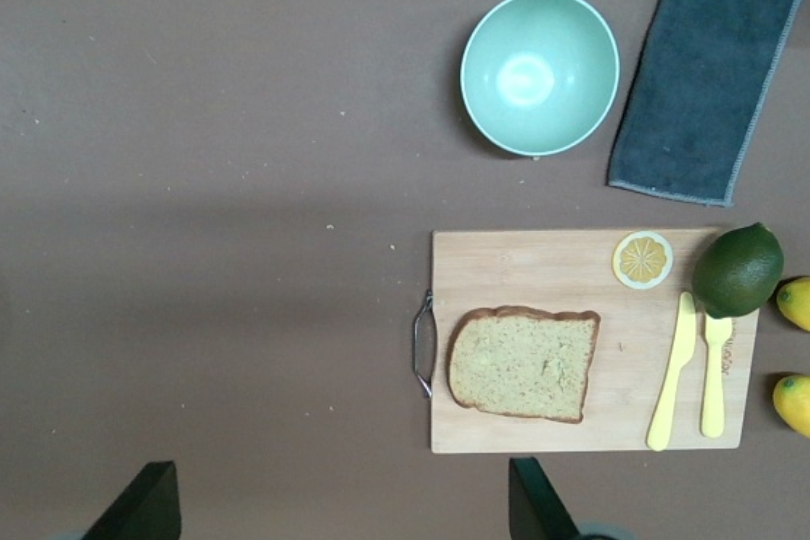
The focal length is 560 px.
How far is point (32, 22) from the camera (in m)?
0.50
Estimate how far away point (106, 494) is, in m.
0.61
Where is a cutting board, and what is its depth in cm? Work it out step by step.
Pixel: (545, 269)
Endpoints: (437, 340), (671, 340)
Span in the image = 671 − 437 = 234 px
Real span ≈ 23.6 cm
Depth = focal length × real span ÷ span in the image = 560 × 23.6 ÷ 234 = 56.5 cm
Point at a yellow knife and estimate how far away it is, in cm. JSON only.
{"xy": [687, 327], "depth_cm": 55.8}
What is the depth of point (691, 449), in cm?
59.8
